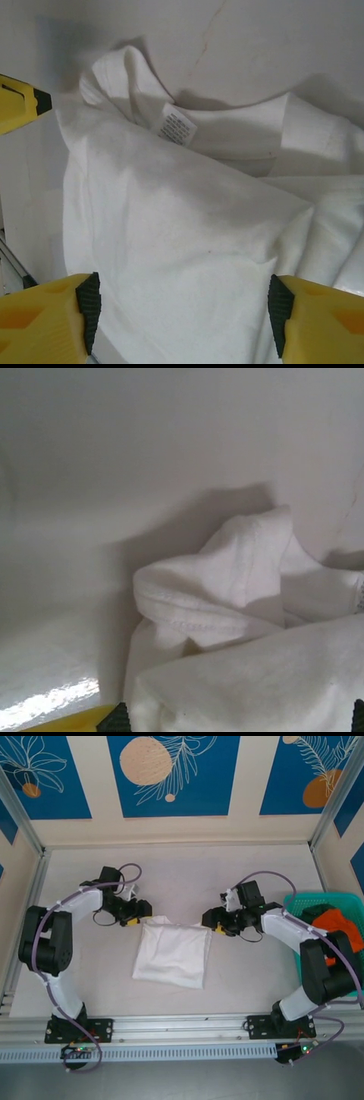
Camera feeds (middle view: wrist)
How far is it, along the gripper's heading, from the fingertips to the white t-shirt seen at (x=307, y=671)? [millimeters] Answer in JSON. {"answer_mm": 40}
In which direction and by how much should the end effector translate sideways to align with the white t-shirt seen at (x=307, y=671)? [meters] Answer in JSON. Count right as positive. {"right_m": 0.026}
